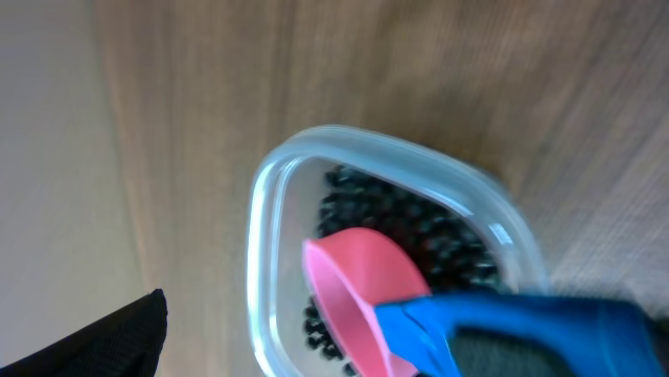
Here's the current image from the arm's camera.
Query: Still short of the pink scoop at (363, 275) after the jaws advance 6 centimetres straight ahead?
Result: Nope
Query: With a tolerance of 5 centimetres, is the gripper pointed at the pink scoop at (363, 275)?
Result: Yep
